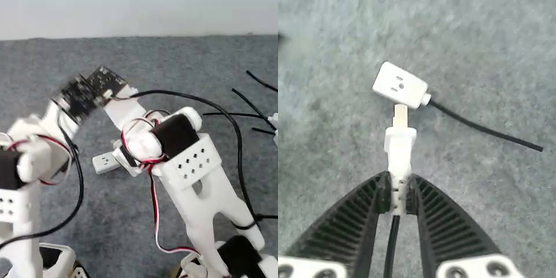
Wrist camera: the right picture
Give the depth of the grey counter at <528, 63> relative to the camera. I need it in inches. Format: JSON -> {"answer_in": 11.2}
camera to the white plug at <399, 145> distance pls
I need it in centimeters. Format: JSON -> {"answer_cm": 14.4}
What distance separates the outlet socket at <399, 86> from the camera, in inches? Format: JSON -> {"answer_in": 10.1}
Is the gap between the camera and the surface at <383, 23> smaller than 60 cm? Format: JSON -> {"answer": true}
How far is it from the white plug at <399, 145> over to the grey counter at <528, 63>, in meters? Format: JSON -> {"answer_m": 0.210}
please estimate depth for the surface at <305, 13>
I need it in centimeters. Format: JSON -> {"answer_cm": 26.2}
